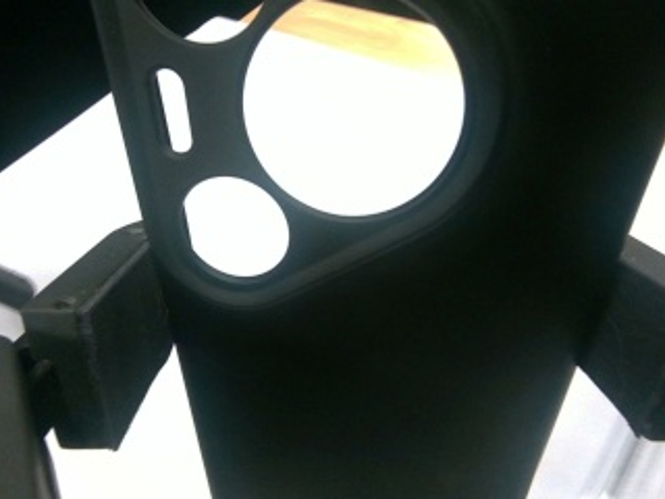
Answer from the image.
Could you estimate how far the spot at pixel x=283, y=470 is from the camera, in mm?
98 millimeters
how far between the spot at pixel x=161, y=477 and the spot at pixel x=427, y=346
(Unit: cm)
23.6 centimeters
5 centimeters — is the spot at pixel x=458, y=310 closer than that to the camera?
no
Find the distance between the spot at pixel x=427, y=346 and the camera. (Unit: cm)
8.3 centimeters
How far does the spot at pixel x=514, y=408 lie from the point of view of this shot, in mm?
89 millimeters
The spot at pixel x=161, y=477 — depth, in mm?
255 millimeters
